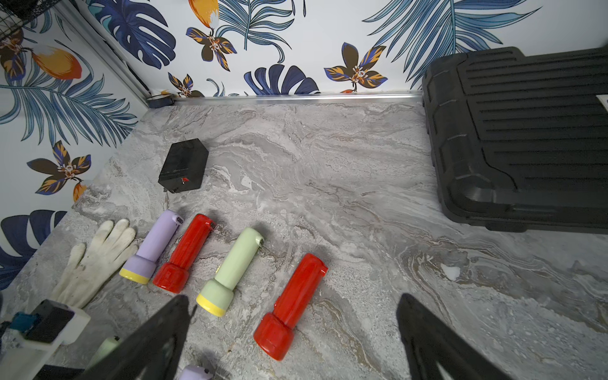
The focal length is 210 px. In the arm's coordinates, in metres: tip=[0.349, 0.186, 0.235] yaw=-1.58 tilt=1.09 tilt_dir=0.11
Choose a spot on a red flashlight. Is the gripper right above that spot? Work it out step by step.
Red flashlight: pixel (289, 299)
Spot straight below the gripper: (334, 333)
Gap right in the image ≈ -0.051 m
Gap up in the image ≈ 0.034 m
Image right, in the arm's axes = (cos(yaw), sin(yaw)) = (cos(-1.58), sin(-1.58)) = (-0.009, -1.000)
Image up, in the arm's axes = (-sin(yaw), cos(yaw)) = (1.000, -0.009)
Move = gap right × image right + gap up × image up = -0.051 × (-0.009, -1.000) + 0.034 × (1.000, -0.009) = (0.034, 0.051) m
Goal = tip + move = (0.349, 0.186) + (0.034, 0.051) = (0.383, 0.237) m
Length of the move = √(0.034² + 0.051²) = 0.061 m
Lined up (within 0.02 m)? 0.061 ≥ 0.02, so no
